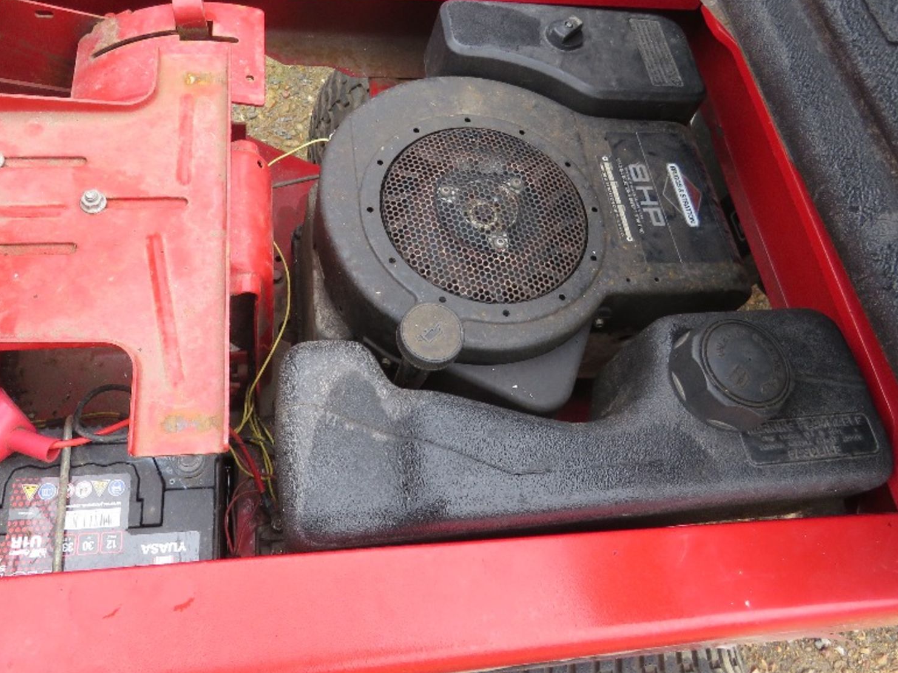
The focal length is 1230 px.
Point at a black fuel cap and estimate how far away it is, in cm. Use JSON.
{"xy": [730, 374], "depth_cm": 78.0}
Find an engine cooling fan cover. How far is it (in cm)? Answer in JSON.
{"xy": [462, 216], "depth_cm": 84.9}
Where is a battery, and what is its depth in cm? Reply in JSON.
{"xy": [94, 513], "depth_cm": 78.6}
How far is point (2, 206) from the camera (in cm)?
78.9
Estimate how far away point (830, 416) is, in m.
0.82
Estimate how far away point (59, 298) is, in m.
0.77
